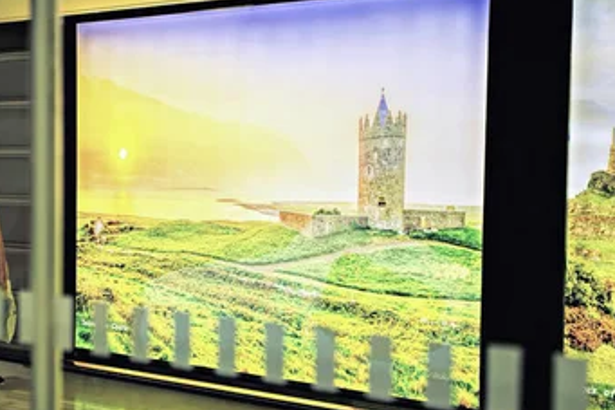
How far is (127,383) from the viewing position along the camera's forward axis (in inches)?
298

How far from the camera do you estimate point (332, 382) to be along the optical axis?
660 cm

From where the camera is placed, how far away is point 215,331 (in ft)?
23.4

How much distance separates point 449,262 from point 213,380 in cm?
205

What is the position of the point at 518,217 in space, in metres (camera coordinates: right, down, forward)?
(1.20, 0.07, 5.83)

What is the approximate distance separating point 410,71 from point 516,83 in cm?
75

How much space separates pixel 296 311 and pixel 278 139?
118cm

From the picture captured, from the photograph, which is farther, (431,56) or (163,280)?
(163,280)

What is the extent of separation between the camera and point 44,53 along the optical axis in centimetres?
150

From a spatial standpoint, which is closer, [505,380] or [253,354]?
[505,380]

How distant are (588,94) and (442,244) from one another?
1228 millimetres

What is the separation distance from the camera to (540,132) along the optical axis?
575 cm

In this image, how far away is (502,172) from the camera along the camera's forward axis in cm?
590

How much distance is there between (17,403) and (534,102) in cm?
388

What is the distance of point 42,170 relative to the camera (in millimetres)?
1507

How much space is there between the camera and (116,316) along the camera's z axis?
7.66 metres

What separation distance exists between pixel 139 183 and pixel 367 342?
2246 millimetres

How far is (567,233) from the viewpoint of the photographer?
5657mm

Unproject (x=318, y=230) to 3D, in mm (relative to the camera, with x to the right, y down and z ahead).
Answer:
(70, 168, 6683)

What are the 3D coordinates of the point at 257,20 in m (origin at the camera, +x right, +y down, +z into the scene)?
(-0.35, -1.28, 7.03)

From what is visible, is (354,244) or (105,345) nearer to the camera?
(354,244)
